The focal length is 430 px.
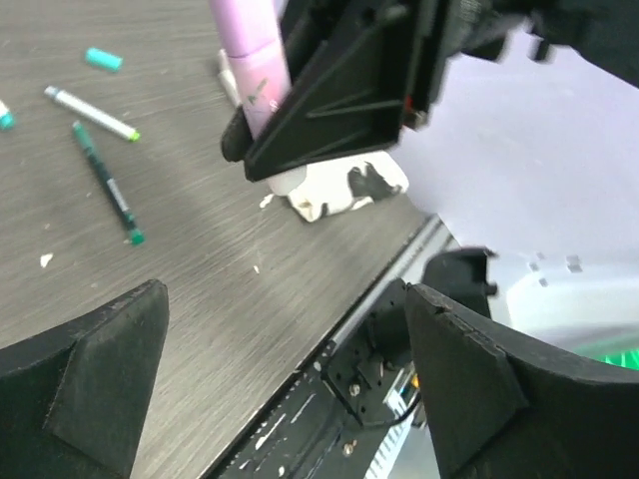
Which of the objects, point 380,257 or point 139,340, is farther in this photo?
point 380,257

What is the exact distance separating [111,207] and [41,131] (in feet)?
0.269

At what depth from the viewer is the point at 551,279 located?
1.162ft

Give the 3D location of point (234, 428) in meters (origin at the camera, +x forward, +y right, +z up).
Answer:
(0.334, -0.067, -0.149)

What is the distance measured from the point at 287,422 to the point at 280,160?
26.1cm

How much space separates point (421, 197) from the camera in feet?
2.398

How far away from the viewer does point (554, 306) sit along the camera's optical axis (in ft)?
1.158

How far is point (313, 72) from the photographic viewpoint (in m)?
0.182

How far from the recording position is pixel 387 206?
2.109 feet

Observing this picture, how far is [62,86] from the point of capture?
1.203 feet

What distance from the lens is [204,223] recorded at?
404 mm

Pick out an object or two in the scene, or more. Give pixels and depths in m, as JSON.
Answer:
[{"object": "teal cap", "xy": [103, 60], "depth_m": 0.400}, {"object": "dark green pen", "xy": [107, 182], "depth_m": 0.347}]

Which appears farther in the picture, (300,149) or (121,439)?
(300,149)

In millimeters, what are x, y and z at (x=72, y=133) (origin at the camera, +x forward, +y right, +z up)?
(353, -210, 91)

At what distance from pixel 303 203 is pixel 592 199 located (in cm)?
40.9

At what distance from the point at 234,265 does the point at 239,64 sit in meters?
0.262

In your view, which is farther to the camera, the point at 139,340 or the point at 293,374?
the point at 293,374

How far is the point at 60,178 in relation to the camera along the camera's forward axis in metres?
0.329
